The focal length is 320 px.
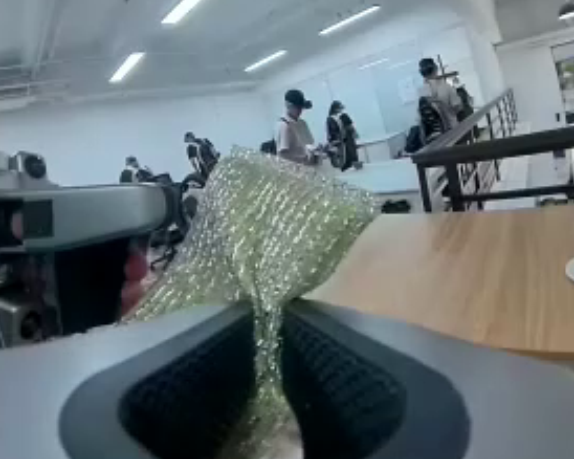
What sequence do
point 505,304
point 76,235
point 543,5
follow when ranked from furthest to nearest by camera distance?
point 543,5
point 505,304
point 76,235

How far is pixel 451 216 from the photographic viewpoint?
126.4 cm

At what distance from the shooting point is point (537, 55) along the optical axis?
5121 millimetres

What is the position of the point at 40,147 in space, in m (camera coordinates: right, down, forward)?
(-4.101, -1.143, 4.281)

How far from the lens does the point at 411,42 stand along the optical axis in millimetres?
4738

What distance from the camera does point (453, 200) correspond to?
136.3 centimetres

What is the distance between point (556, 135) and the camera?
973 millimetres

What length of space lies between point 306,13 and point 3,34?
16.169 feet

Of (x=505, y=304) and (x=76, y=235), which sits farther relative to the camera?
(x=505, y=304)

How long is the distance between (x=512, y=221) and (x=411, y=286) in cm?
50.5

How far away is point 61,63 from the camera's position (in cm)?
403.0

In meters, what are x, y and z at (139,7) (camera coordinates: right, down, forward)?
(-2.116, -3.024, 3.415)

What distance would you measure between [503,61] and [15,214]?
8124 millimetres

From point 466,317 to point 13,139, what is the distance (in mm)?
6044

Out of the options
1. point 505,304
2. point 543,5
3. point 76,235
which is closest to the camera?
point 76,235

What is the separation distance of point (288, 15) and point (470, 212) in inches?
208.01

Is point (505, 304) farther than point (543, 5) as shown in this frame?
No

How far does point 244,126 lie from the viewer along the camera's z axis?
6.427 metres

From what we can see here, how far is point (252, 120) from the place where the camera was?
6505 mm

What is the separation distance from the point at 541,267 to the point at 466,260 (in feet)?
0.737

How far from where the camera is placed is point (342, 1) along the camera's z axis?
4.554 meters

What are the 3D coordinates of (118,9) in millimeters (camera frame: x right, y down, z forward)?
(-2368, -2915, 3281)
